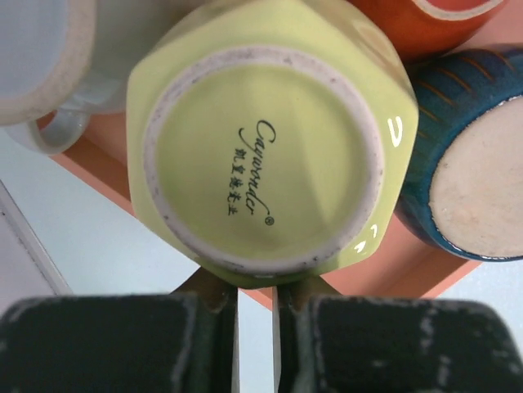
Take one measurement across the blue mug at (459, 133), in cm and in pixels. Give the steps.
True size ≈ 7.8 cm
Opposite edges: (459, 52), (459, 255)
Size in the image = 255 - 52 = 203 px
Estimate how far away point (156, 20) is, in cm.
10.2
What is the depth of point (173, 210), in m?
0.079
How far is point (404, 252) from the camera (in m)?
0.196
